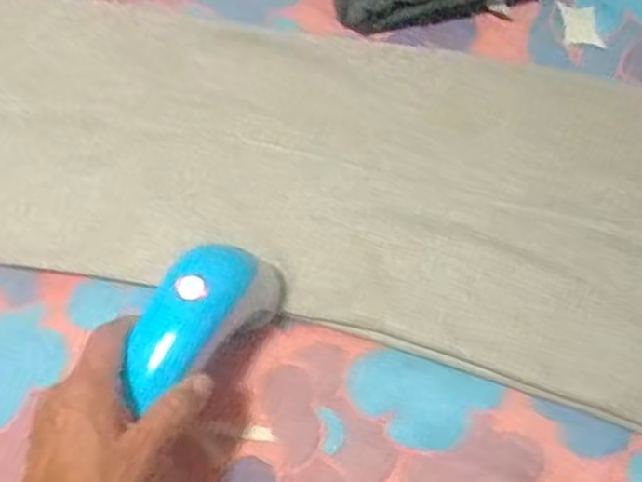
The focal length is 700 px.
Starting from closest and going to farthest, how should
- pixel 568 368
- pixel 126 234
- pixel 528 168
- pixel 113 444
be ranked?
pixel 113 444 → pixel 568 368 → pixel 528 168 → pixel 126 234

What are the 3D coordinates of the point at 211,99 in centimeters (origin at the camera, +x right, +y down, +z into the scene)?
(-7.7, -10.5, 59.3)

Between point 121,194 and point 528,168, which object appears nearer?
point 528,168

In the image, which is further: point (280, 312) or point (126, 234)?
point (126, 234)

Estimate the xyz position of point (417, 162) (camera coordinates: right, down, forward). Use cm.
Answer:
(7.4, -5.7, 53.4)

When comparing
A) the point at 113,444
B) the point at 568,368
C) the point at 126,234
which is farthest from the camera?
the point at 126,234

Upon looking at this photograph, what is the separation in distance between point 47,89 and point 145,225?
0.457ft

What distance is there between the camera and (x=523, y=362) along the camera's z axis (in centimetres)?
46.4

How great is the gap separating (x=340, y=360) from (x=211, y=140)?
0.654 ft

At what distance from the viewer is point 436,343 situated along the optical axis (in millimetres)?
484

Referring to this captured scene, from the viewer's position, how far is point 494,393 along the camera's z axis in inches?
18.24

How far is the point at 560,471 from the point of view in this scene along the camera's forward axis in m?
0.436

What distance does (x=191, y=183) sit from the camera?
569mm

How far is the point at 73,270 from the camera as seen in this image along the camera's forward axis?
566mm

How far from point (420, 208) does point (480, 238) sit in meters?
0.051

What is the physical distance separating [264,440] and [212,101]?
265mm

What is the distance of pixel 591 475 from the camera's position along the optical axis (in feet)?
1.406

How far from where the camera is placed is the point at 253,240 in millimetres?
545

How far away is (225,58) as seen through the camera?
60.5 cm

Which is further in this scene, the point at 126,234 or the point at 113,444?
the point at 126,234

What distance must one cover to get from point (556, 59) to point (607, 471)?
325 millimetres

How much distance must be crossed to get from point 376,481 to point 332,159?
0.241 metres

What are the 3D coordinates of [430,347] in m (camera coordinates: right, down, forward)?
(0.077, 0.075, 0.485)
